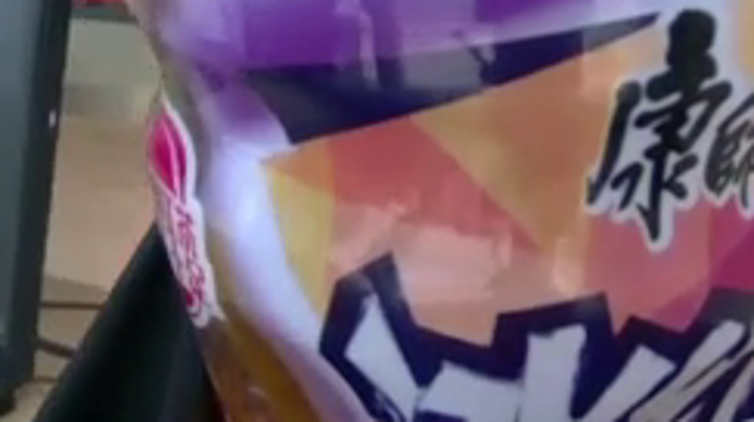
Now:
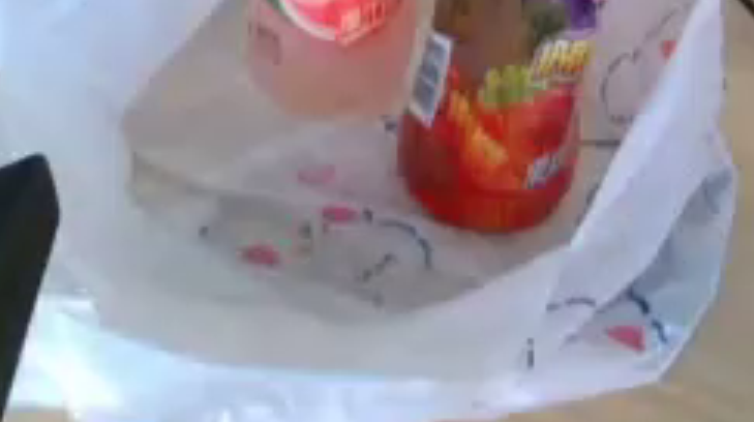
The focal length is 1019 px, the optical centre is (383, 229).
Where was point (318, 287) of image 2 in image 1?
out of view
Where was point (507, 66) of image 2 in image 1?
out of view
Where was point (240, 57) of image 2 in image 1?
out of view
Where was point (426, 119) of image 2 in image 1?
out of view
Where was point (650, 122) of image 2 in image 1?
out of view
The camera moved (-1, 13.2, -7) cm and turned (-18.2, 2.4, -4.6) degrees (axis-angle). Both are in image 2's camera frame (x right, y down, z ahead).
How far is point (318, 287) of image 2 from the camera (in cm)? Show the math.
Same point in image 1: out of view, so can't triangulate
Estimated depth ≈ 32.2 cm
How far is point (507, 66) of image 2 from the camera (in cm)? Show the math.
Same point in image 1: out of view, so can't triangulate
Estimated depth ≈ 31.5 cm
